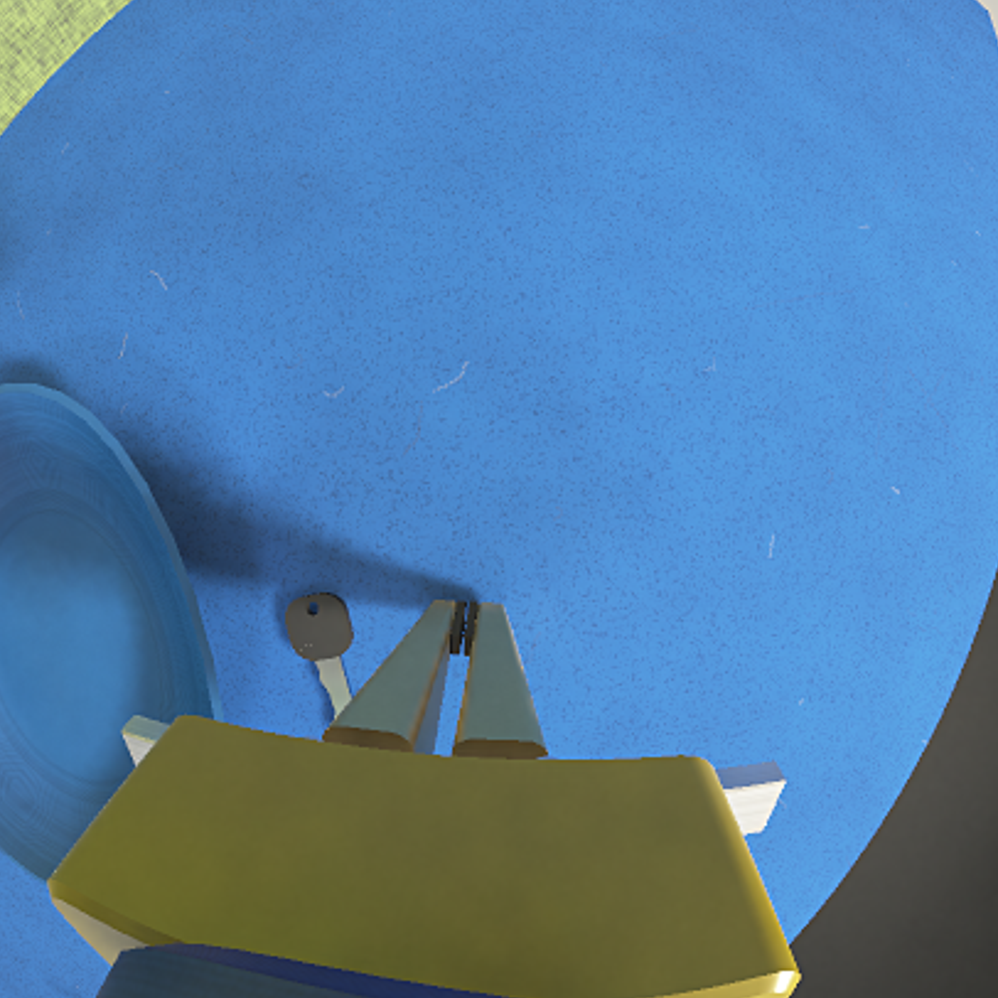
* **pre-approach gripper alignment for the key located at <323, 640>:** Left: 4.2 cm and down: 0.9 cm.
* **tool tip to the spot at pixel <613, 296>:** 10.5 cm.
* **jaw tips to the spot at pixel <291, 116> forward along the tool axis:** 5.6 cm.
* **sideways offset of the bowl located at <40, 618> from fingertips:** Left: 15.9 cm.
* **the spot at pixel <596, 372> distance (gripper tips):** 7.9 cm.
